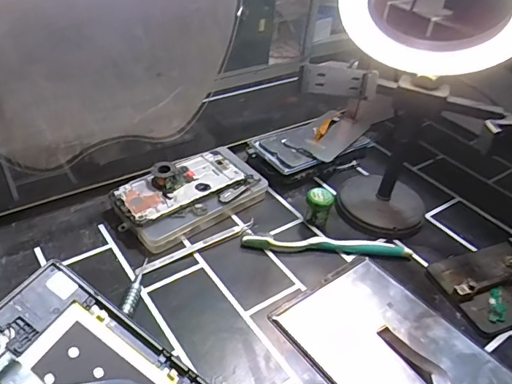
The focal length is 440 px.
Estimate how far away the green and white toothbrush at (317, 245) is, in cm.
49.1
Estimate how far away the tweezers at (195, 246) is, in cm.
48.1
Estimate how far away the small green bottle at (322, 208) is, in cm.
51.8
